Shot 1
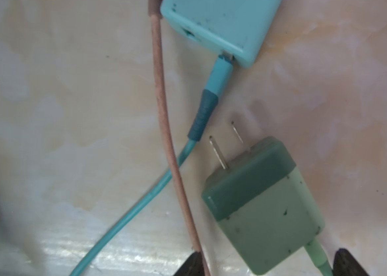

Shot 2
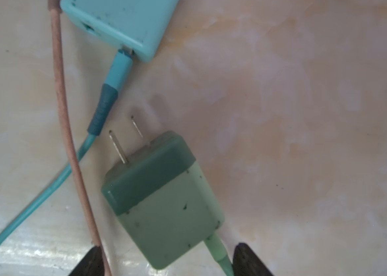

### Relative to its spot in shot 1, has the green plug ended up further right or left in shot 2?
left

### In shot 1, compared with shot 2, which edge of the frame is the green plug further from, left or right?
left

